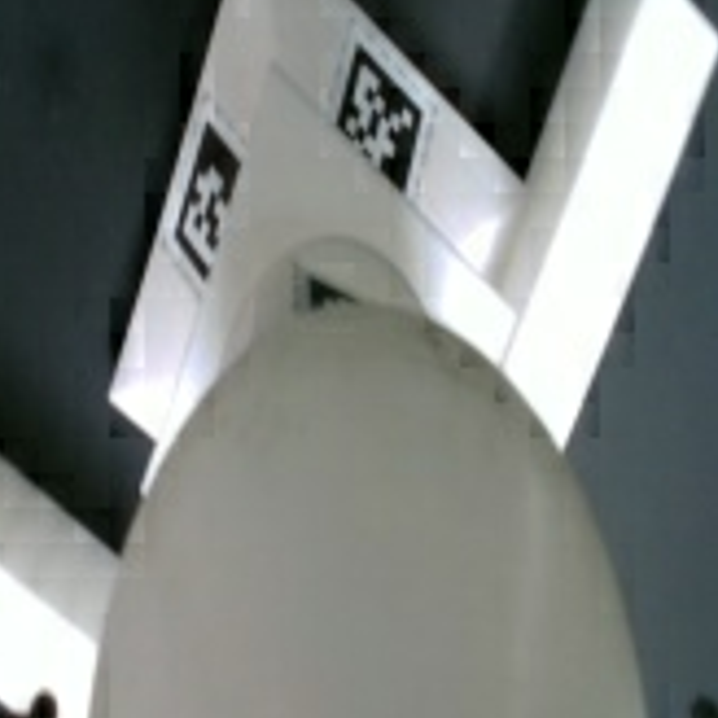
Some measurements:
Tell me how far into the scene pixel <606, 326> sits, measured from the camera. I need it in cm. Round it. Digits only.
17
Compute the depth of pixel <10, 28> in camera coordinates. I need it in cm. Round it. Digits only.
18
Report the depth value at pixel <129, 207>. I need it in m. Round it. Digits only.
0.19
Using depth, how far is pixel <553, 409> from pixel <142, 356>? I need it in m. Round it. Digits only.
0.10
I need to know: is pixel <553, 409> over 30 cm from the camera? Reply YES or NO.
NO
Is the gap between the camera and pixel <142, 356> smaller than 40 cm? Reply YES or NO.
YES
